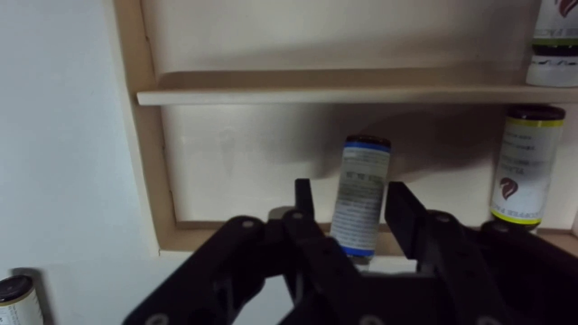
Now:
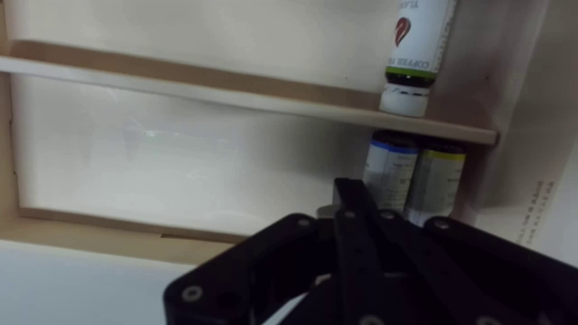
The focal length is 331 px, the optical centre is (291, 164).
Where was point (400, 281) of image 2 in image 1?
on the gripper
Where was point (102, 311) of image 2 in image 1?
hidden
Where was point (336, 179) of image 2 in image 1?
on the gripper
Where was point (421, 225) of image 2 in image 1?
on the gripper
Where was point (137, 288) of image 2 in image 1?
hidden
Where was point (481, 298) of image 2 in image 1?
on the gripper
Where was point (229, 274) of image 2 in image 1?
on the gripper
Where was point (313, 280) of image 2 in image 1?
on the gripper
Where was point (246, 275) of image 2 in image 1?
on the gripper
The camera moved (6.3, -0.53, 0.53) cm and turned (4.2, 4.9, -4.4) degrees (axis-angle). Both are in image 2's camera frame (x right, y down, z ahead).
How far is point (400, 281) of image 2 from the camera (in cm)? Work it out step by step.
In image 1: it moves with the camera, so can't triangulate
Estimated depth ~ 9.4 cm
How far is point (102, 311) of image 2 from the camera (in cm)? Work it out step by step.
In image 1: hidden, so can't triangulate
Estimated depth ~ 21.2 cm
